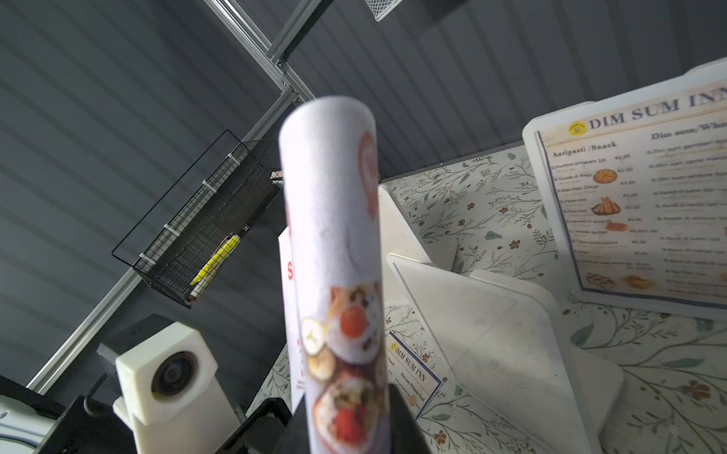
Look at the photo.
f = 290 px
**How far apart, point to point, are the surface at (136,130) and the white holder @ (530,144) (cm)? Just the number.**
73.3

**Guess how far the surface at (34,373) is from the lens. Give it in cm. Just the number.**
49.6

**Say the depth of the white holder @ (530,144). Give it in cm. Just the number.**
31.1

